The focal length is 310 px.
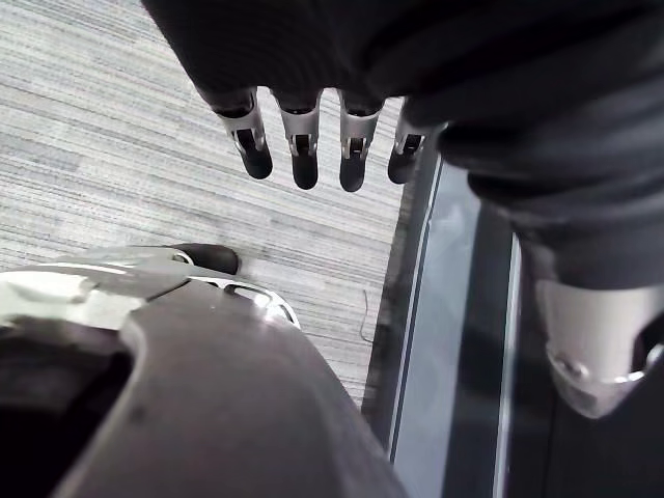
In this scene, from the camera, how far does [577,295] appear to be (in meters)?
0.077

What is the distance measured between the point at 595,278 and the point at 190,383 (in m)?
0.102

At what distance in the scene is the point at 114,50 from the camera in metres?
0.531

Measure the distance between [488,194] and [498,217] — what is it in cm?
58.2

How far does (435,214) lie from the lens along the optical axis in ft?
1.827

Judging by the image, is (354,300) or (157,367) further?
(354,300)

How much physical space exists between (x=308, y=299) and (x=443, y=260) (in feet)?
0.852

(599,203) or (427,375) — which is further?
(427,375)

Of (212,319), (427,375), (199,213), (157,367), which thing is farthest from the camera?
(199,213)

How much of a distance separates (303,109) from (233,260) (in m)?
0.473

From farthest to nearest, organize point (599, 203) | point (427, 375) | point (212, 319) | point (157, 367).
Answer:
1. point (427, 375)
2. point (212, 319)
3. point (157, 367)
4. point (599, 203)

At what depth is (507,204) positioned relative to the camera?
0.072 metres

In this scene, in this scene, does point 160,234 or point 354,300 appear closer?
point 160,234

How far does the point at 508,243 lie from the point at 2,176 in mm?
844

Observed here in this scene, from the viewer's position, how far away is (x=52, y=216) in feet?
1.611

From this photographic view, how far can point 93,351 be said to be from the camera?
3.71 inches

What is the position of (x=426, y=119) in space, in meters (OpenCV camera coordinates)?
(0.019, -0.031, 0.071)

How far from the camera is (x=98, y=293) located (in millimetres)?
129

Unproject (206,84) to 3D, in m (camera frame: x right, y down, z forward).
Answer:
(-0.037, -0.047, 0.086)

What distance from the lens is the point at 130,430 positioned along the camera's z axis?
6.6 cm

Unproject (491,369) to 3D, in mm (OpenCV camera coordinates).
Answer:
(262, 197, 555)

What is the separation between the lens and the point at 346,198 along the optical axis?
2.127ft

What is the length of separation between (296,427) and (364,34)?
0.087 meters
